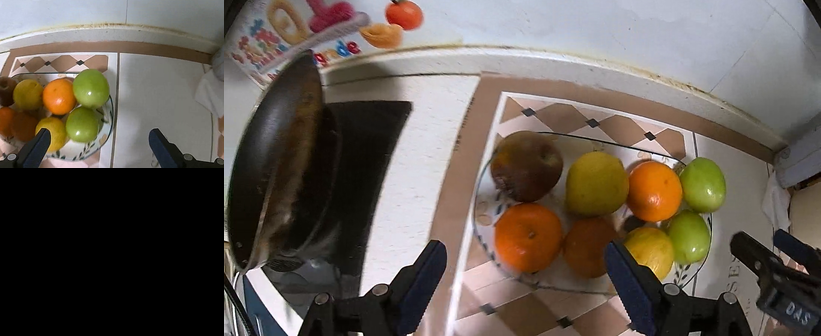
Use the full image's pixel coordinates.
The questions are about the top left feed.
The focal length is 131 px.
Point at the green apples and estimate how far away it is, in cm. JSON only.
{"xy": [82, 124], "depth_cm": 18.1}
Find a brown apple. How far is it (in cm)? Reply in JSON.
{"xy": [3, 90], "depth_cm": 20.8}
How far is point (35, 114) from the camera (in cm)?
23.5
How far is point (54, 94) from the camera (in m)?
0.201
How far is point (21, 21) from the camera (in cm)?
24.0
